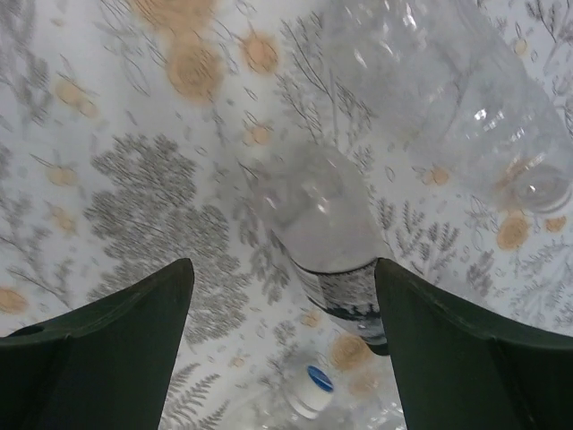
Q: lateral offset of the bottle at (313, 199) from the end effector's fingertips. In cm, please. right 1.5
How much distance separates the camera from the bottle at (313, 199)? In cm, please. 18.0
